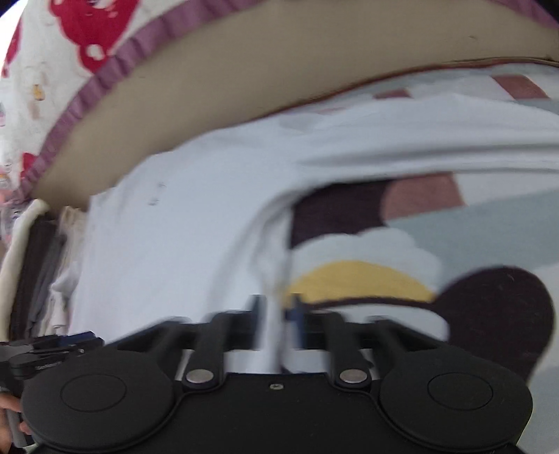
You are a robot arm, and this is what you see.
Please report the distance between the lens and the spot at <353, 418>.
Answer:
0.043 m.
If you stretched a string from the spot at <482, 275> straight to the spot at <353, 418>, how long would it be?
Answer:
0.161 m.
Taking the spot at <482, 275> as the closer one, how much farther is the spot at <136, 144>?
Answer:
0.301 m.
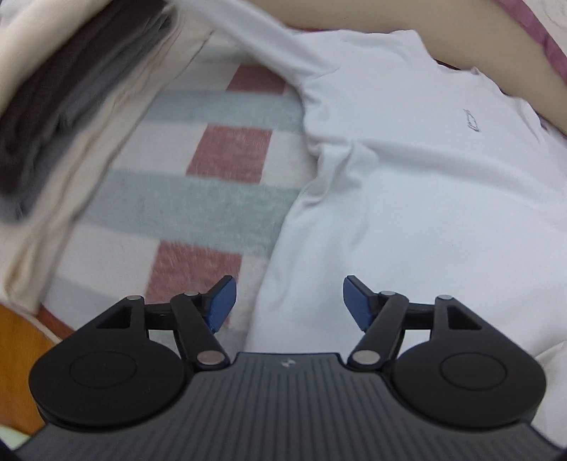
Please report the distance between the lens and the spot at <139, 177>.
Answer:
0.224 m.
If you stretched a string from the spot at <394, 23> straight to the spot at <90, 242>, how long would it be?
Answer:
0.531 m.
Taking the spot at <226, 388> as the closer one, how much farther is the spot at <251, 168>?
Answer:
0.178 m.
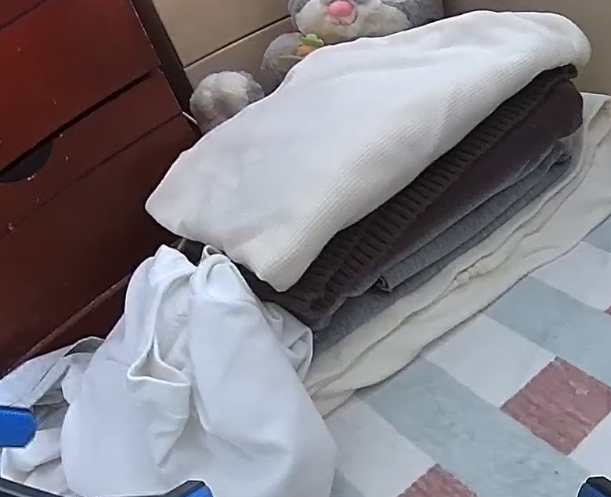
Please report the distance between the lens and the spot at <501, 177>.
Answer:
0.502 m.
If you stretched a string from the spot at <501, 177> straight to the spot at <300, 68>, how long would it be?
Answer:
0.252 m.
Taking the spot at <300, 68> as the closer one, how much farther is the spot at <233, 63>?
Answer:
0.262 m.
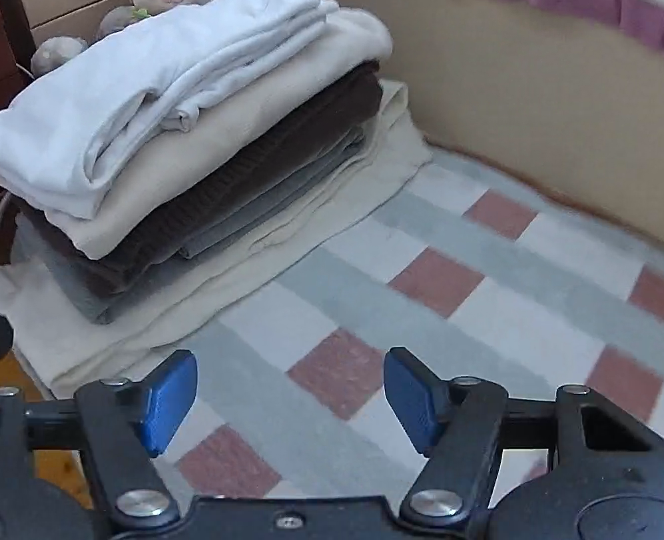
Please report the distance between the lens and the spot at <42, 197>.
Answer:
0.340 m.
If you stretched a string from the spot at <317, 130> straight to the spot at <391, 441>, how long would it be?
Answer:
0.294 m.
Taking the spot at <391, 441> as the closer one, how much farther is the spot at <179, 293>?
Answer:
0.081 m.
